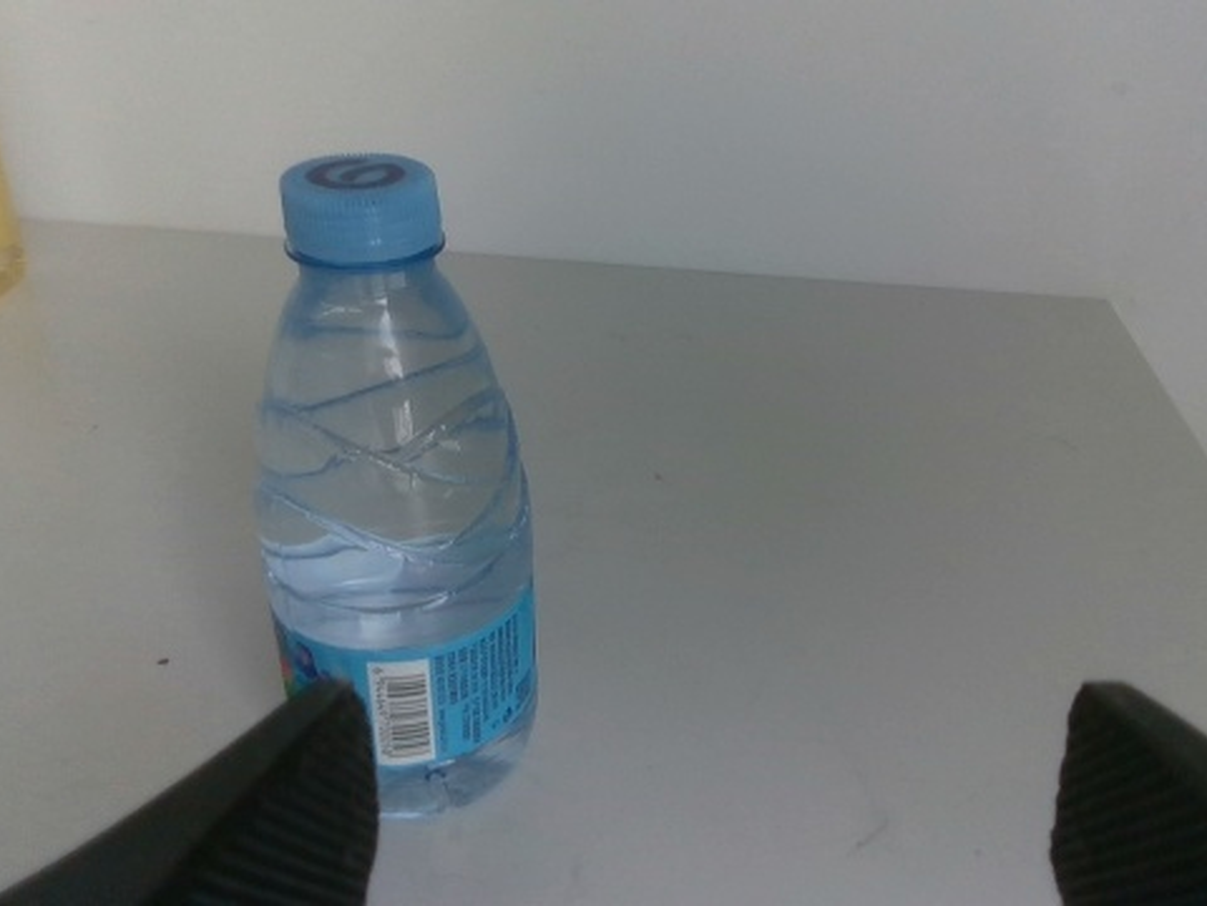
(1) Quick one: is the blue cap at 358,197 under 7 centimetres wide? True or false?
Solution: true
